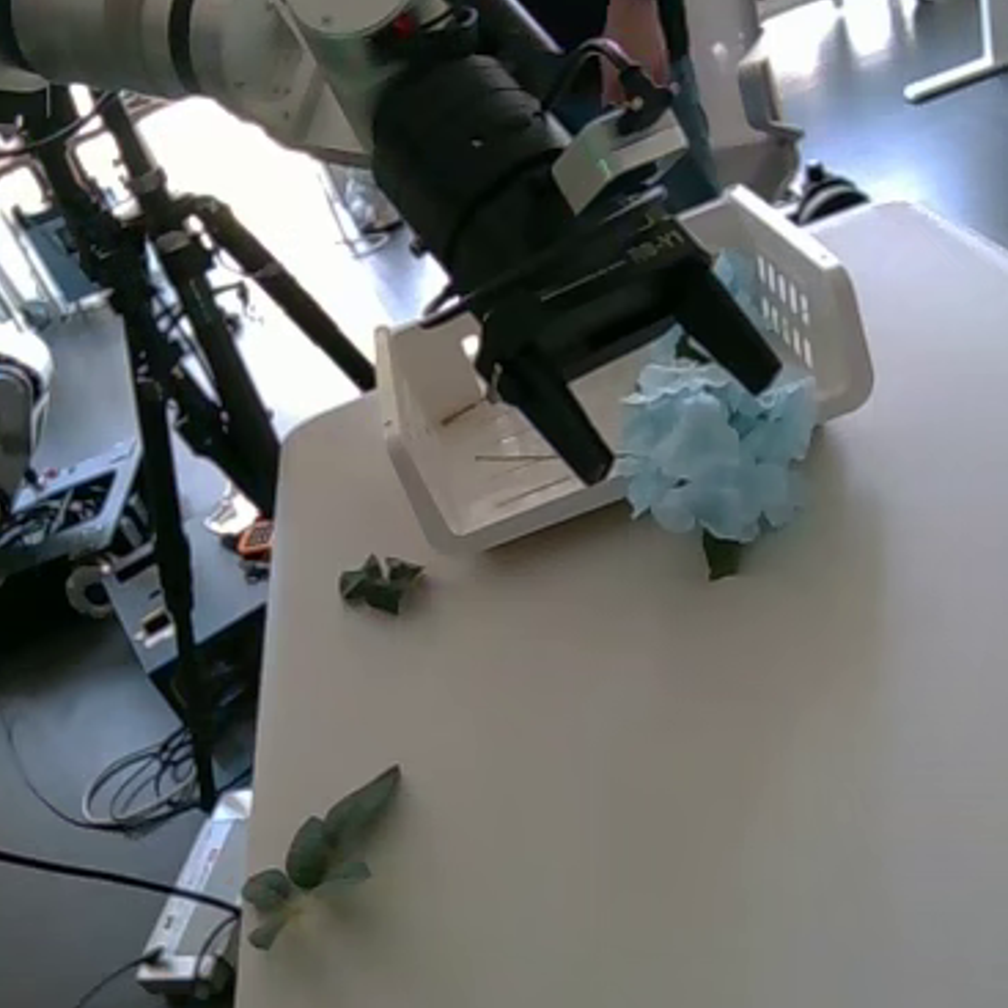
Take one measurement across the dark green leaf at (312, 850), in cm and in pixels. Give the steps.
Real size ≈ 3.7 cm
Edge pixels: (292, 884), (326, 830)
Size in the image = sqrt((326 - 292)^2 + (884 - 830)^2) = 64 px
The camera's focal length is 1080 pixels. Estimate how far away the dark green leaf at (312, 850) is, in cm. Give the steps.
Depth = focal length * real size / size in the image = 1080 * 3.7 / 64 = 62.4 cm
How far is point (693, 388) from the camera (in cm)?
72.9
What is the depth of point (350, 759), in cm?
73.5
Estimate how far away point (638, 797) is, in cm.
62.5
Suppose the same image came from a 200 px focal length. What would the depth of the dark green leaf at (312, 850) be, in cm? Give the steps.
Depth = focal length * real size / size in the image = 200 * 3.7 / 64 = 11.6 cm
